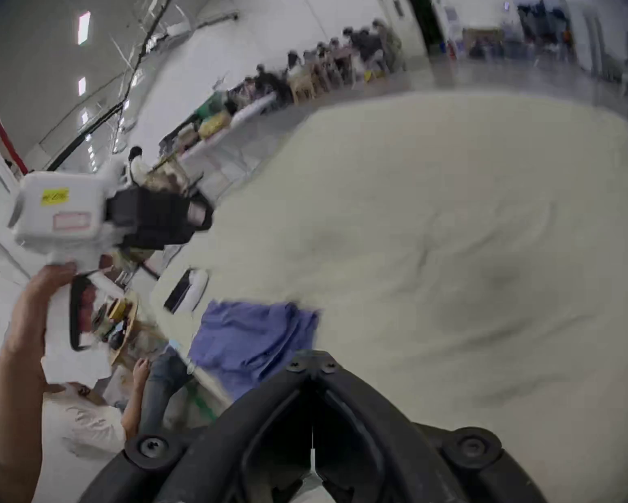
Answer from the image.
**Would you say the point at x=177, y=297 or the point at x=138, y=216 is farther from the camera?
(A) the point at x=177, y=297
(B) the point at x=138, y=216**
(A) the point at x=177, y=297

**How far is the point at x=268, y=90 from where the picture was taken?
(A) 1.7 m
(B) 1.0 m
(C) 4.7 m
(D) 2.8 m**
(C) 4.7 m

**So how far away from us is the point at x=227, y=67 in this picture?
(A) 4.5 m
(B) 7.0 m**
(B) 7.0 m

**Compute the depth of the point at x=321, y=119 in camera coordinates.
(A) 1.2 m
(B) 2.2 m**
(A) 1.2 m

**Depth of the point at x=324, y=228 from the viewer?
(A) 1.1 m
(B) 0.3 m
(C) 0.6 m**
(C) 0.6 m

